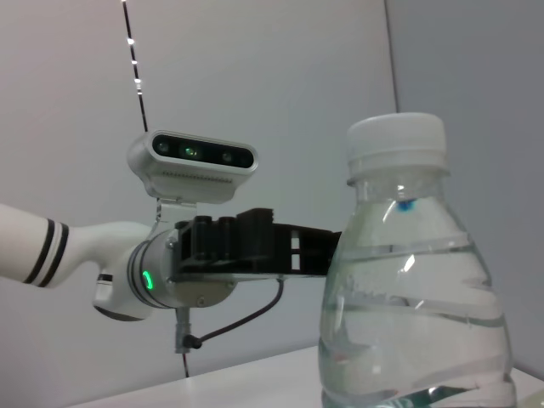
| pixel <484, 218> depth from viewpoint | 68 cm. |
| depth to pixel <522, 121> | 59 cm. |
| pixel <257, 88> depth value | 79 cm. |
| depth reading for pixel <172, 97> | 76 cm. |
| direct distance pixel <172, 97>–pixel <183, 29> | 10 cm. |
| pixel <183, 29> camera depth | 76 cm. |
